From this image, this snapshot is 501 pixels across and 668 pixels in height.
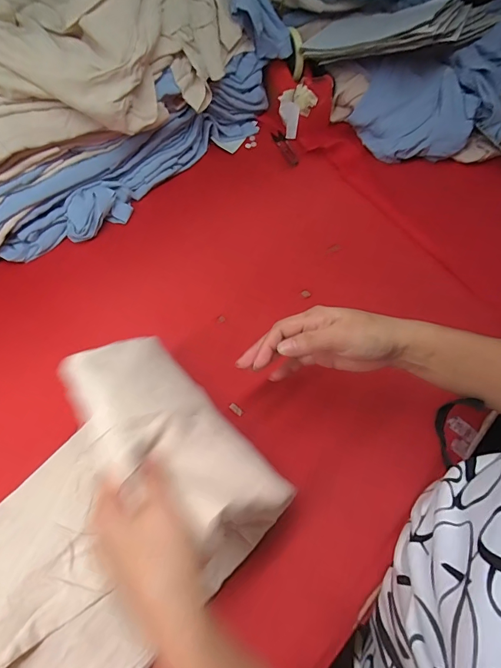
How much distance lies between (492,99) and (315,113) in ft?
0.953

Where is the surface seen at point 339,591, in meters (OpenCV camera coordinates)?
(0.082, 0.239, 0.377)

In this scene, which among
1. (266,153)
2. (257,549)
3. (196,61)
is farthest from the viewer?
(266,153)

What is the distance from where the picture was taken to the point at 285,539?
39.5 centimetres

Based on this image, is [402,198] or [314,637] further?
[402,198]

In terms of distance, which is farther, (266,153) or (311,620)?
(266,153)

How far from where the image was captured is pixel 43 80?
43.7 centimetres

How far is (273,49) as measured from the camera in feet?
2.108

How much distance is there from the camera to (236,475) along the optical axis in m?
0.326

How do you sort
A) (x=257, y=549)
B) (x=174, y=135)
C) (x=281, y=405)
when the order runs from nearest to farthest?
(x=257, y=549)
(x=281, y=405)
(x=174, y=135)

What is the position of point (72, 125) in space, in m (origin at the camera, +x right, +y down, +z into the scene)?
(-0.233, -0.273, 0.480)

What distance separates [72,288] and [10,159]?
0.178 m

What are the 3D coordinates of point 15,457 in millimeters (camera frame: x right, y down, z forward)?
(-287, 149, 462)

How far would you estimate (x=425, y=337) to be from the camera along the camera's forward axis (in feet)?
1.143

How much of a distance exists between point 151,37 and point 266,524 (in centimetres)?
61.6

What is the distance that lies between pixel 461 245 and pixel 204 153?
0.447 metres

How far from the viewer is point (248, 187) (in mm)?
654

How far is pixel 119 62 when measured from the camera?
0.467 meters

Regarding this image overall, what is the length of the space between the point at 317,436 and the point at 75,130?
0.490m

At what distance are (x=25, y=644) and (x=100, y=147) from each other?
57.6 cm

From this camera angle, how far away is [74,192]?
1.791ft

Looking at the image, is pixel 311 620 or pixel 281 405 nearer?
pixel 311 620

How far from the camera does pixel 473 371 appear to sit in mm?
354
